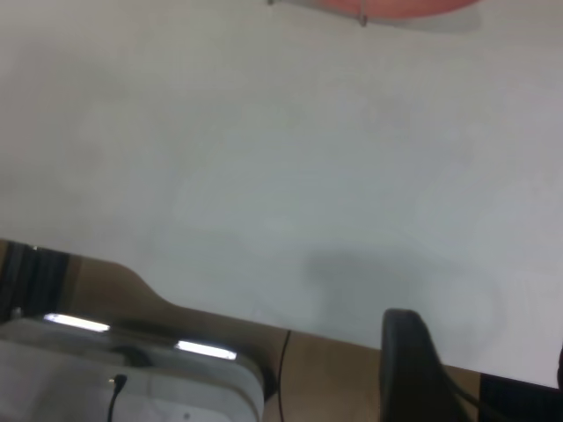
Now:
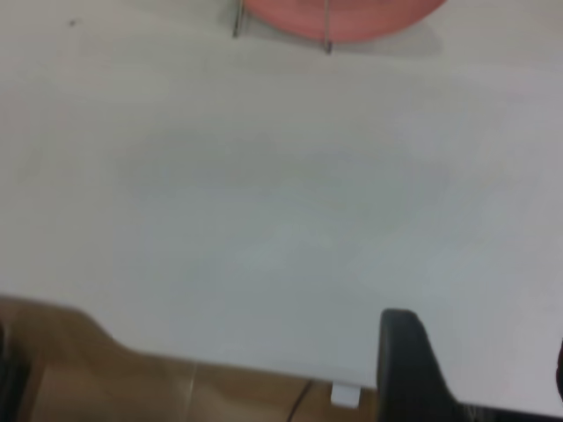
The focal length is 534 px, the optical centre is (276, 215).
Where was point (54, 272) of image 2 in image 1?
[107, 238]
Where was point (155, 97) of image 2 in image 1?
[192, 70]
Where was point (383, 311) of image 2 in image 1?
[391, 287]
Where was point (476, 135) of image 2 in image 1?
[499, 122]
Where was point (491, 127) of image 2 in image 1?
[515, 114]
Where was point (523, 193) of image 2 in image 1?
[535, 183]
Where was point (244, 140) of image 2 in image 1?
[275, 118]
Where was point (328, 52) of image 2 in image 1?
[363, 25]
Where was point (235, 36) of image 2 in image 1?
[271, 4]
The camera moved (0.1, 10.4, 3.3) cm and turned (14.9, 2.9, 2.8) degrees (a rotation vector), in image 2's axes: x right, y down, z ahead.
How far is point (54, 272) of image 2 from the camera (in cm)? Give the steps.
Same point in image 1: (107, 238)
Lens distortion: small
Corrected for the turn = (107, 238) rotated by (-14.9, -2.9, -2.8) degrees = (72, 393)
Disparity in y = 393 - 272 = 121 px
Pixels from centre = 393 - 215 = 178 px
Depth = (focal length × move down - pixels from centre × move ahead) / disparity = (534 × 10.4 - 178 × 3.3) / 121 = (5553.6 - 587.4) / 121 = 4966.2 / 121 = 41.0 cm
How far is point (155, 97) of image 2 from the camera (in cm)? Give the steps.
Same point in image 1: (192, 70)
Lens distortion: small
Corrected for the turn = (192, 70) rotated by (-14.9, -2.9, -2.8) degrees = (164, 216)
Disparity in y = 216 - 97 = 119 px
Pixels from centre = 216 - 215 = 1 px
Depth = (focal length × move down - pixels from centre × move ahead) / disparity = (534 × 10.4 - 1 × 3.3) / 119 = (5553.6 - 3.3) / 119 = 5550.3 / 119 = 46.6 cm
